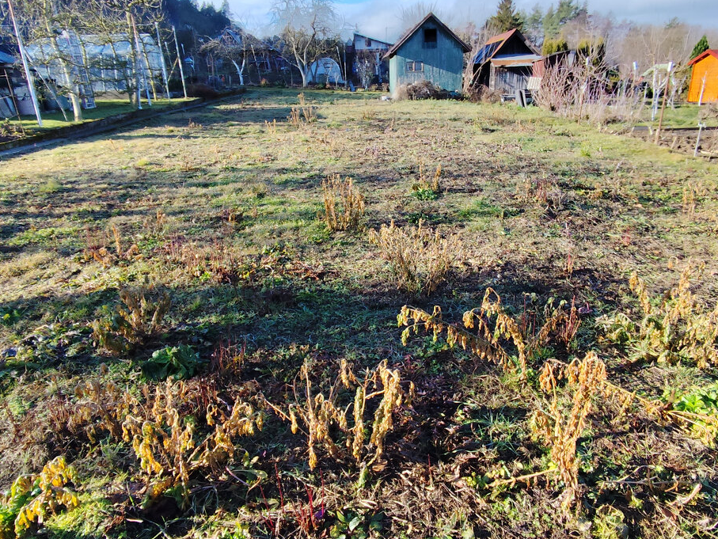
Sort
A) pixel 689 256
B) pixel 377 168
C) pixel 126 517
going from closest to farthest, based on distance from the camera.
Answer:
pixel 126 517
pixel 689 256
pixel 377 168

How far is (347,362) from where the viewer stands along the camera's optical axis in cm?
299

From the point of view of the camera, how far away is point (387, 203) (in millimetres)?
6750

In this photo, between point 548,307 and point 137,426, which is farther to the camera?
point 548,307

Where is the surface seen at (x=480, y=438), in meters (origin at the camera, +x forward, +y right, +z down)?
(2.54, 0.71, 0.98)

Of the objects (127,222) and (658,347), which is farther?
(127,222)

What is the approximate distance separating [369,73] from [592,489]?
3865 centimetres

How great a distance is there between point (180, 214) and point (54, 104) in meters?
19.3

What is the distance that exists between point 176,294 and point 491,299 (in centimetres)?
298

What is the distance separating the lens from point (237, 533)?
2.10 meters

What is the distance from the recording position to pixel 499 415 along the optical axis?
270cm

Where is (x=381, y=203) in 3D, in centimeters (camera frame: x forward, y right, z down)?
(679, 36, -105)

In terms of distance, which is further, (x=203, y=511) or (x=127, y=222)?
(x=127, y=222)

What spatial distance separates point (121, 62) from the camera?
19.1 meters

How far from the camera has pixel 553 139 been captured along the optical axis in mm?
12327

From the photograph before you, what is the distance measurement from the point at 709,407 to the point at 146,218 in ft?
21.0

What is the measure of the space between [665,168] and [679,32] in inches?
1607

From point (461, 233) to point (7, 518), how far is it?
189 inches

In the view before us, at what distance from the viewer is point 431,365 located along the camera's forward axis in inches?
125

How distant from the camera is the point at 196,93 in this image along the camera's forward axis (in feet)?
87.7

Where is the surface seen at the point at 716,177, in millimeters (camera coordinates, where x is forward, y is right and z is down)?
(8243, 7061, -1819)

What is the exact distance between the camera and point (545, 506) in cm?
213

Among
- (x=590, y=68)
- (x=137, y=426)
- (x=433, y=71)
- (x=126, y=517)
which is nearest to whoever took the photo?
(x=126, y=517)
